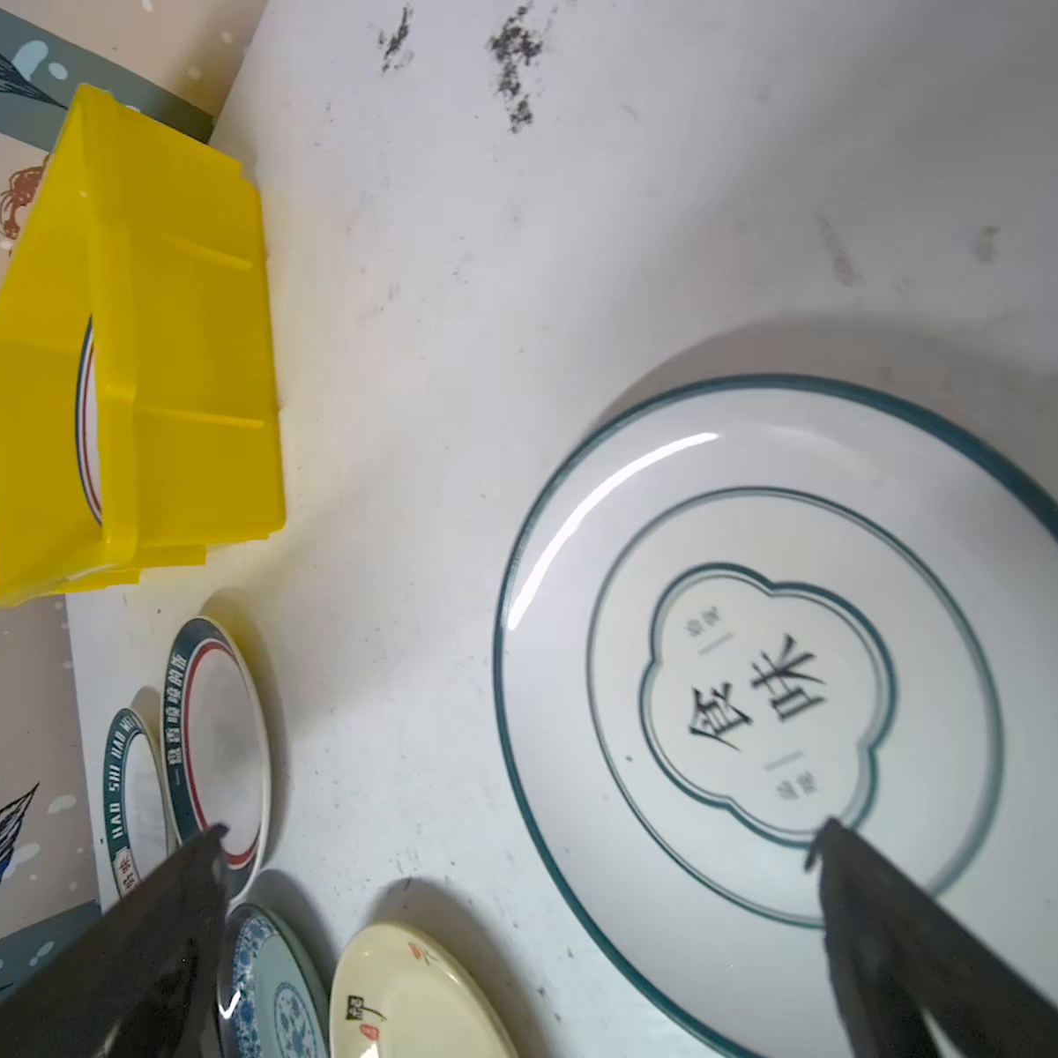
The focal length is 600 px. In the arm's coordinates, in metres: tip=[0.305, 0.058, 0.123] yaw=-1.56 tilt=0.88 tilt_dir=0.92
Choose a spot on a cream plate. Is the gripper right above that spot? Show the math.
Cream plate: pixel (813, 619)
Where the gripper would land: (780, 711)
Offset right in the image: about 0.010 m
Offset up in the image: about 0.026 m
Image right, in the arm's axes = (cos(yaw), sin(yaw)) = (cos(-1.56), sin(-1.56)) = (0.011, -1.000)
Image up, in the arm's axes = (-sin(yaw), cos(yaw)) = (1.000, 0.011)
Move = offset right * image right + offset up * image up = 0.010 * (0.011, -1.000) + 0.026 * (1.000, 0.011) = (0.026, -0.010) m
Target = tip + move = (0.305, 0.058) + (0.026, -0.010) = (0.331, 0.048) m
Distance to move = sqrt(0.026^2 + (-0.010)^2) = 0.028 m
Lined up (within 0.02 m)? 0.028 >= 0.02, so no
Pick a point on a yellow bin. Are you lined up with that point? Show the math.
Yellow bin: pixel (131, 368)
Where the gripper would land: (780, 711)
Offset right in the image: about -0.286 m
Offset up in the image: about 0.129 m
Image right, in the arm's axes = (cos(yaw), sin(yaw)) = (cos(-1.56), sin(-1.56)) = (0.011, -1.000)
Image up, in the arm's axes = (-sin(yaw), cos(yaw)) = (1.000, 0.011)
Move = offset right * image right + offset up * image up = -0.286 * (0.011, -1.000) + 0.129 * (1.000, 0.011) = (0.126, 0.287) m
Target = tip + move = (0.305, 0.058) + (0.126, 0.287) = (0.431, 0.345) m
Distance to move = sqrt(0.126^2 + 0.287^2) = 0.313 m
Lined up (within 0.02 m)? 0.313 >= 0.02, so no
